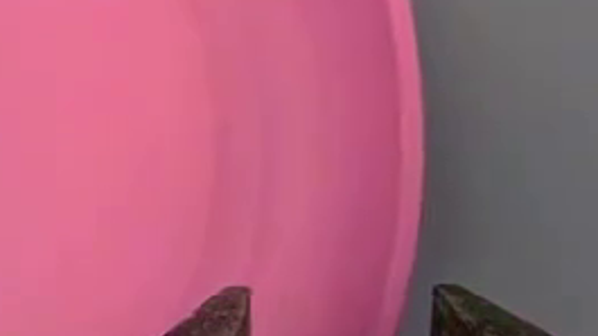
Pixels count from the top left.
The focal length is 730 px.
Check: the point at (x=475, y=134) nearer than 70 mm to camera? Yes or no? No
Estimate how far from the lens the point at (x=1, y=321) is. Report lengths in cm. 14 cm.
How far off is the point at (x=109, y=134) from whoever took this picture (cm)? That's 14 cm.
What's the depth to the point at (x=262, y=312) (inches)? It's roughly 5 in from the lens.
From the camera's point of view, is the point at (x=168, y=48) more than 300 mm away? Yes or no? No
